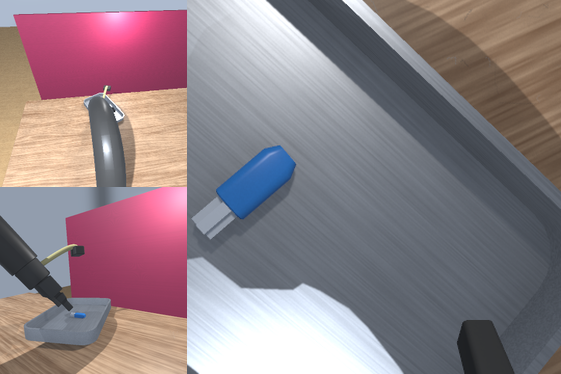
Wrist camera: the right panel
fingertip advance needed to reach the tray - 5 cm
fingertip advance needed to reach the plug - 5 cm
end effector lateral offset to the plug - left: 3 cm
